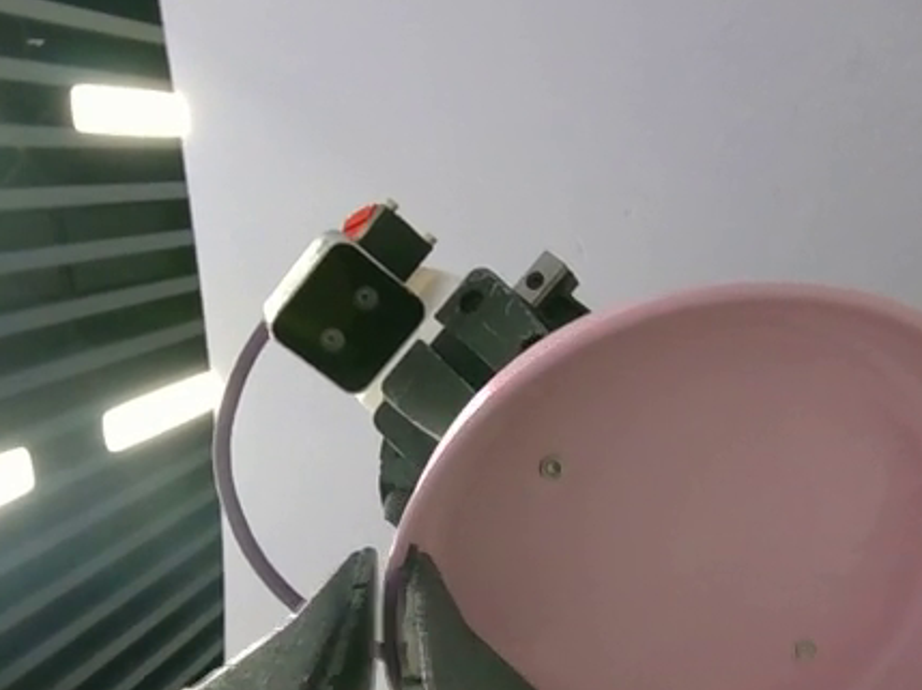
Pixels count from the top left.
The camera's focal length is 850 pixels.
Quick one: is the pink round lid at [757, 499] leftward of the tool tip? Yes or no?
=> No.
